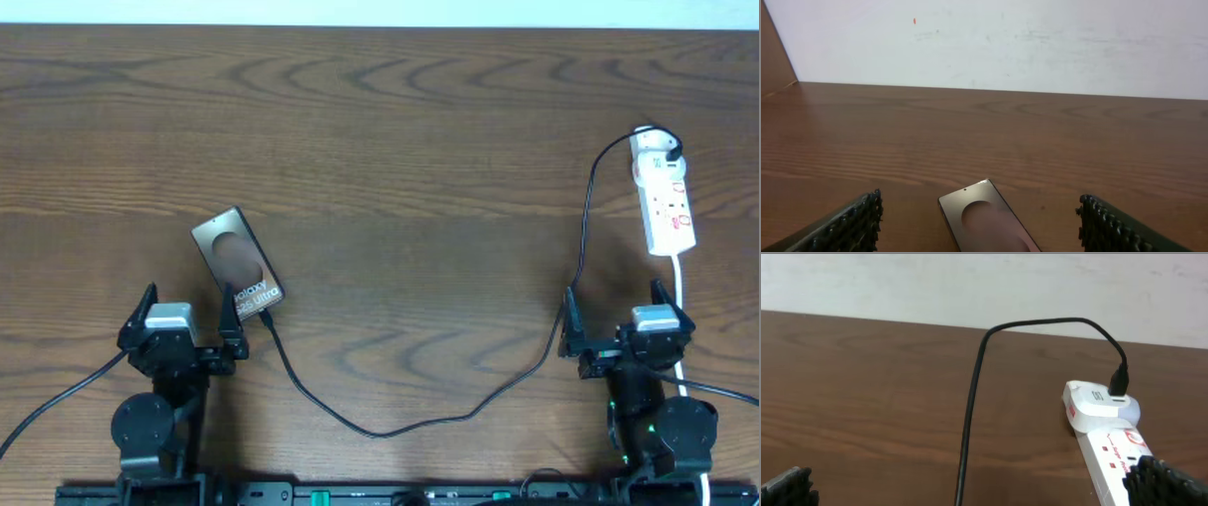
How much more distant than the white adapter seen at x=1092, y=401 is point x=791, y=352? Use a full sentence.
The difference in camera distance, point x=791, y=352 minus the white adapter seen at x=1092, y=401, is 13.2 cm.
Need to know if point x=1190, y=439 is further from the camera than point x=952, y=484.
Yep.
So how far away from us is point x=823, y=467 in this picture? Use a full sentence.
The distance between the lens and point x=823, y=467 is 29.8 cm.
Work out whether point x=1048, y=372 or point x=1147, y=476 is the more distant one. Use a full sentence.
Checking point x=1048, y=372 against point x=1147, y=476, the farther from the camera turns out to be point x=1048, y=372.
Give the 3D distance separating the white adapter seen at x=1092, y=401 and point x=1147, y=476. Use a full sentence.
A string stretched from the white adapter seen at x=1092, y=401 to point x=1147, y=476 would measure 25.6 cm.
